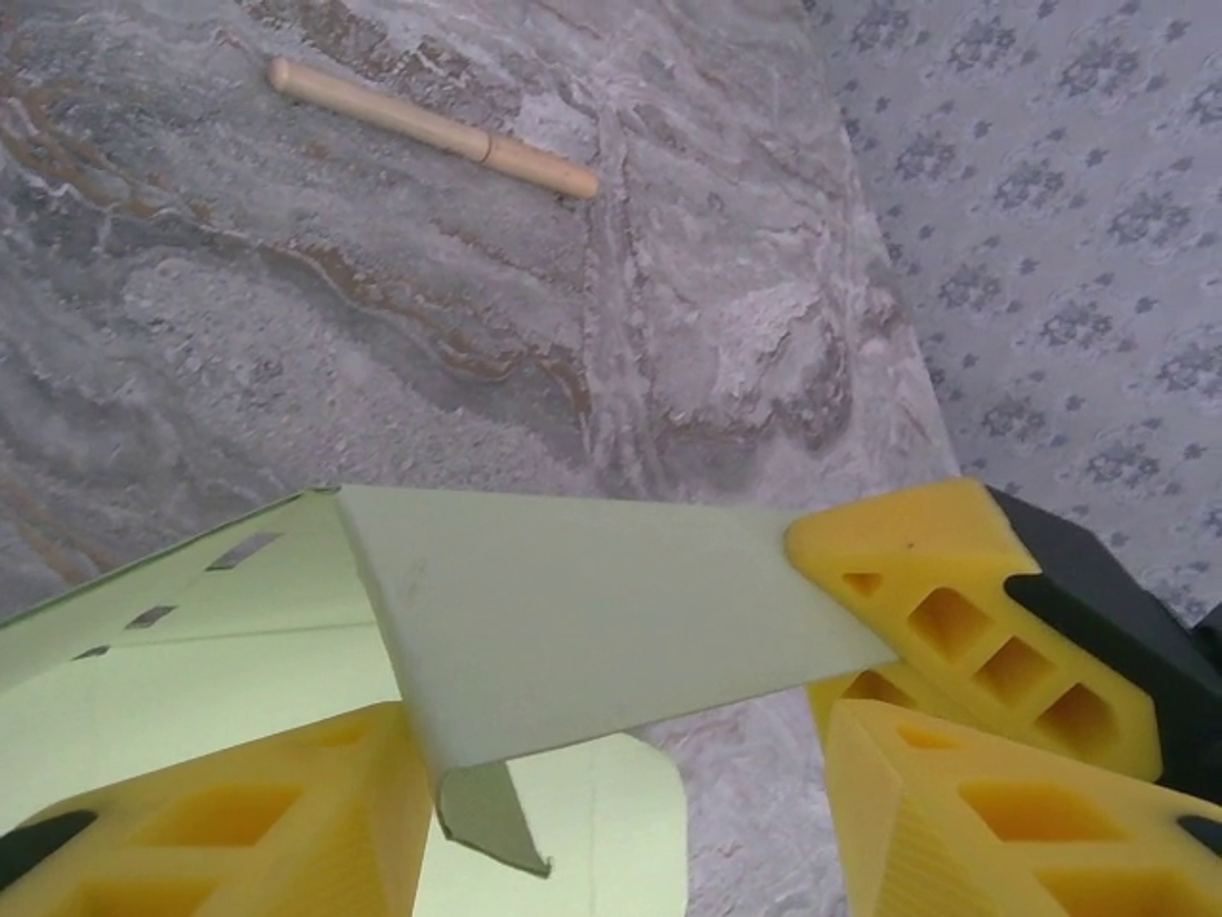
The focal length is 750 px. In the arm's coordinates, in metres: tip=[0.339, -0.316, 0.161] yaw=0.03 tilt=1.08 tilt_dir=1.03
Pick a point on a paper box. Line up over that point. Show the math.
Paper box: at (575, 612)
Spot straight below the gripper: (630, 741)
Gap right in the image ≈ -0.011 m
Gap up in the image ≈ 0.014 m
Image right, in the arm's axes = (cos(yaw), sin(yaw)) = (cos(0.03), sin(0.03)) = (1.000, 0.030)
Image up, in the arm's axes = (-sin(yaw), cos(yaw)) = (-0.030, 1.000)
Move = gap right × image right + gap up × image up = -0.011 × (1.000, 0.030) + 0.014 × (-0.030, 1.000) = (-0.011, 0.014) m
Target = tip + move = (0.339, -0.316) + (-0.011, 0.014) = (0.328, -0.302) m
Length of the move = √((-0.011)² + 0.014²) = 0.018 m
Lined up to begin with (within 0.02 m)? 0.018 < 0.02, so yes
